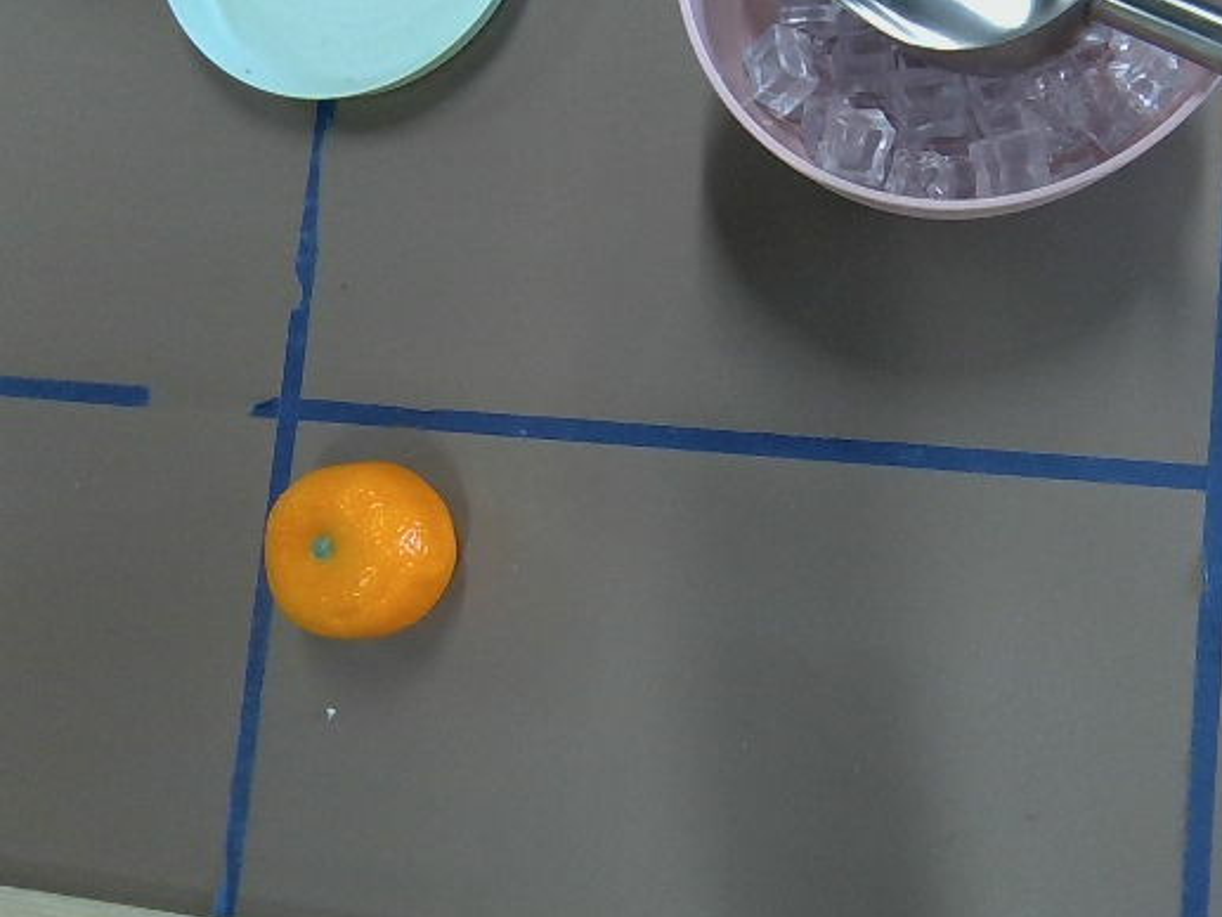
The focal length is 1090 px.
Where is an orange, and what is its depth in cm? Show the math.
Pixel: (360, 544)
Edge pixels: (265, 549), (455, 549)
Size in pixels = 455 - 265 = 190 px
Real size: about 7.3 cm
Distance = focal length * real size / size in pixels = 1090 * 7.3 / 190 = 41.9 cm
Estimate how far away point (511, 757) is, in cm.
46.7
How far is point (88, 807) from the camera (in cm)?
49.8
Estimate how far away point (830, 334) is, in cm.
45.9
